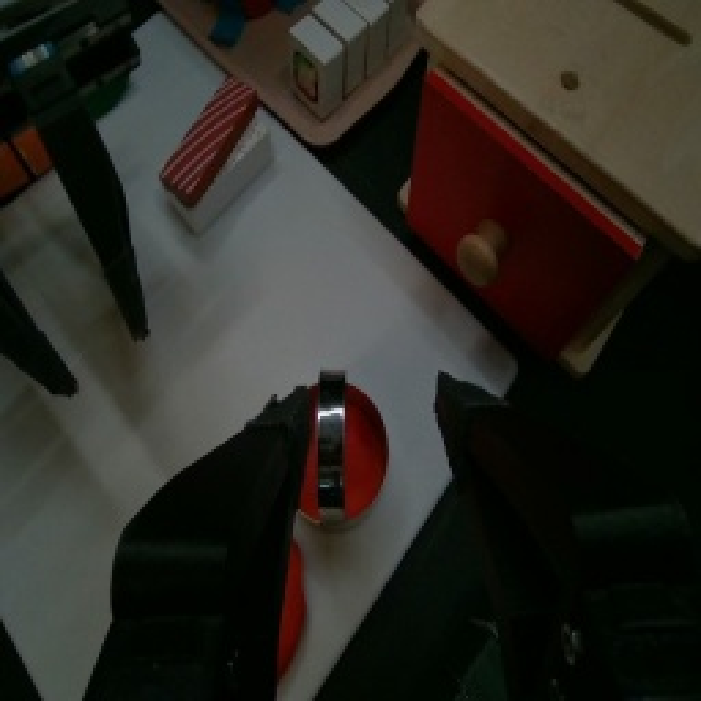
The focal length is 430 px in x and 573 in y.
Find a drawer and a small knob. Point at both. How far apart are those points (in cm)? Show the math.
Drawer: pixel (518, 231), depth ≈ 21.3 cm
Small knob: pixel (477, 253), depth ≈ 21.8 cm
Gap across the image ≈ 2.1 cm
Depth gap = 21.8 - 21.3 = 0.5 cm
Distance = √(gap across the image² + depth gap²) = √(2.1² + 0.5²) = 2.2 cm
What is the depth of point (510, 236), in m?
0.220
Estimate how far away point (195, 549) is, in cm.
7.1
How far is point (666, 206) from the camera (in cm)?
16.6
